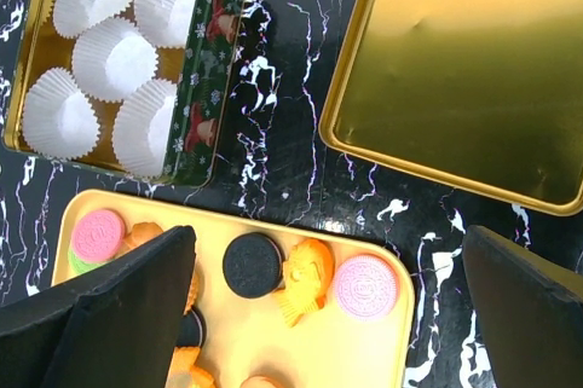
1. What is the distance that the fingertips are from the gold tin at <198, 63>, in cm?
~22.7 cm
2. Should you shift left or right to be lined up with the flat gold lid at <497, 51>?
right
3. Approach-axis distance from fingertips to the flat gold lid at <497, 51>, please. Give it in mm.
~174 mm
